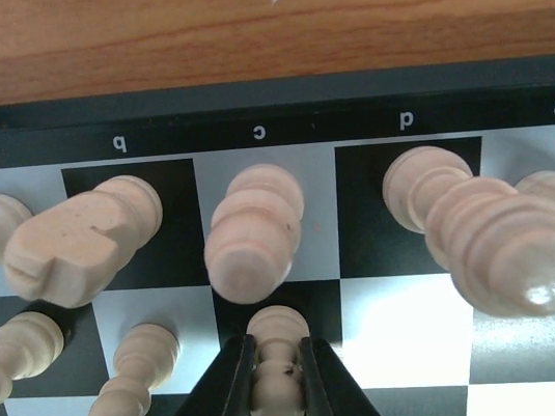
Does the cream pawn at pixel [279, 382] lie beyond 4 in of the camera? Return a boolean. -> False
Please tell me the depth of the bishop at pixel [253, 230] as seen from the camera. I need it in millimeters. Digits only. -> 55
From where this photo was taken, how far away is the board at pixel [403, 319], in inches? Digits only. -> 3.9
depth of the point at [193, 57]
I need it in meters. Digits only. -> 0.102
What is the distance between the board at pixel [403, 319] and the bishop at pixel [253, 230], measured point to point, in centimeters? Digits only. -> 6.0
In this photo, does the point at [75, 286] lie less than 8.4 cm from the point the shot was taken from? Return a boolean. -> True
